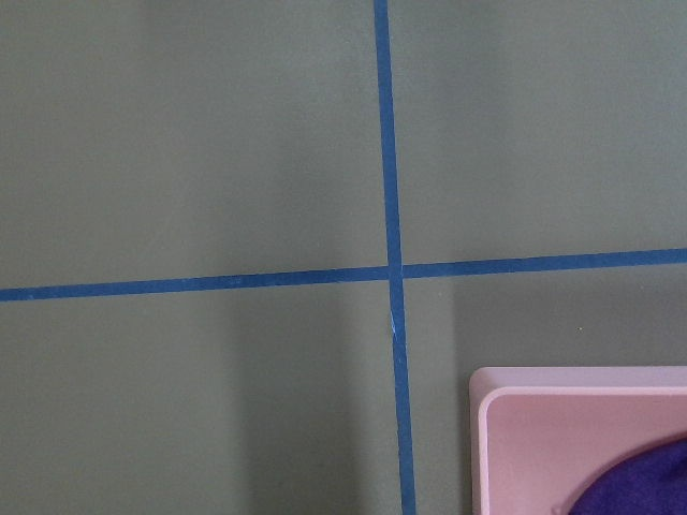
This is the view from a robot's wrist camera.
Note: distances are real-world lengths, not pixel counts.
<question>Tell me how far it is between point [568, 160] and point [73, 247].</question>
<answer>Estimated: 38.0 cm.</answer>
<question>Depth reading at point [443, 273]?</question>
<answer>Approximately 36.1 cm.</answer>
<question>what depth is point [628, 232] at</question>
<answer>Estimated at 34.7 cm.</answer>
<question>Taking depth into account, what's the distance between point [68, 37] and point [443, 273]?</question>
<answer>34.9 cm</answer>
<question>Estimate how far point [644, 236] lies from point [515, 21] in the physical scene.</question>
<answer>Best guess: 17.8 cm.</answer>
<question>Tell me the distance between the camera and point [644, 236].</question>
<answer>The camera is 34.6 cm from point [644, 236].</answer>
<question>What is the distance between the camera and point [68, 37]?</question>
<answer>Its depth is about 39.3 cm.</answer>
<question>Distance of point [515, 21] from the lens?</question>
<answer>About 35.7 cm from the camera.</answer>
